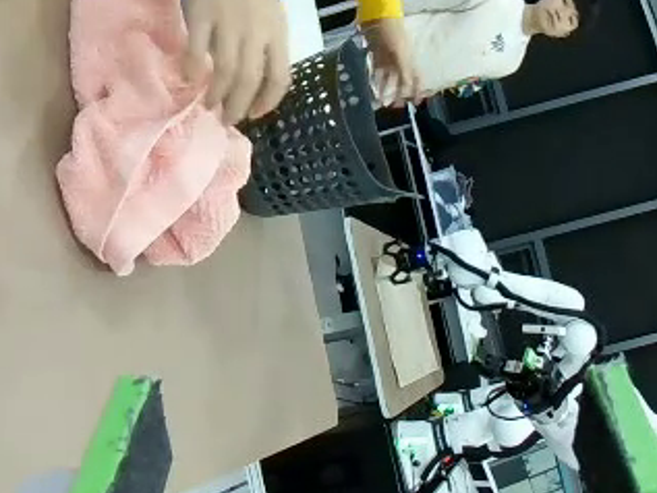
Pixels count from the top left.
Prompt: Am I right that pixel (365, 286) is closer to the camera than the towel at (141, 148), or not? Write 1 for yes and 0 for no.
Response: 0

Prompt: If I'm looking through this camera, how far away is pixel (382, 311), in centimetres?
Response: 224.0 centimetres.

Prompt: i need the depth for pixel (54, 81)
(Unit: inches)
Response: 26.0 inches.

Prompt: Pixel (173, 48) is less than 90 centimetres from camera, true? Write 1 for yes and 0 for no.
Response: 1

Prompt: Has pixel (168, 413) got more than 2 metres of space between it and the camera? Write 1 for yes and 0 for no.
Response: 0

